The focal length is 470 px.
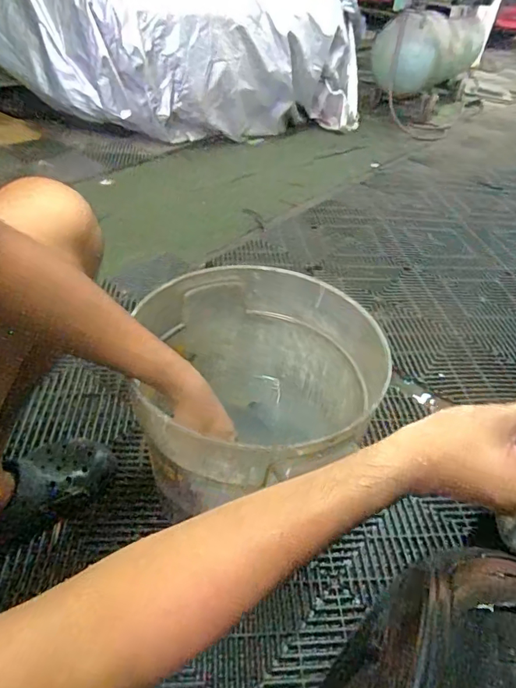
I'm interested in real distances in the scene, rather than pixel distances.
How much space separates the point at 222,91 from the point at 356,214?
2.256ft

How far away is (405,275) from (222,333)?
2.316 feet

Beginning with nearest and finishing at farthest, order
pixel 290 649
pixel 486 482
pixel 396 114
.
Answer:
1. pixel 486 482
2. pixel 290 649
3. pixel 396 114

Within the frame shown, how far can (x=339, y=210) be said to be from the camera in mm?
1495

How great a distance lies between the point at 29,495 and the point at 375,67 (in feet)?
8.610

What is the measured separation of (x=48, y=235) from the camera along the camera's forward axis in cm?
48.7

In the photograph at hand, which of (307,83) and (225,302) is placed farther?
(307,83)

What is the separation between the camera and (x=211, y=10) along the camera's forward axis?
4.925ft

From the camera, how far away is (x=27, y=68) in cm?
148.4

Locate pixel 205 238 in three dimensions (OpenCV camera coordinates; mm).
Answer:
(-150, -302, 1341)

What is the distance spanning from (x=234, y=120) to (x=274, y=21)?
0.341 m

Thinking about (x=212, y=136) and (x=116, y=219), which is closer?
(x=116, y=219)

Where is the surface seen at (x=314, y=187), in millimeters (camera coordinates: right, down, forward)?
(204, -567, 1690)

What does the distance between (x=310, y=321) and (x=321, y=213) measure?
0.899 metres

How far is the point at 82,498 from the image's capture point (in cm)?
67.7

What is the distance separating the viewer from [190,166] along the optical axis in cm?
163.8

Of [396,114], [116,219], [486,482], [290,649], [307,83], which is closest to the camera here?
[486,482]

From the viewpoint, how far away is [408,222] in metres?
1.481

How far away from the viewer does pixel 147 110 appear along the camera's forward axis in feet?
5.153

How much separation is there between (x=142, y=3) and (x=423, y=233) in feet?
3.579

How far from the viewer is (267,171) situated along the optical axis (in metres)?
1.742

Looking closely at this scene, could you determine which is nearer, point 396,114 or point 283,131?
point 283,131

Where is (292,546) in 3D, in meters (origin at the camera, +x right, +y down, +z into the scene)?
(0.022, 0.129, 0.297)
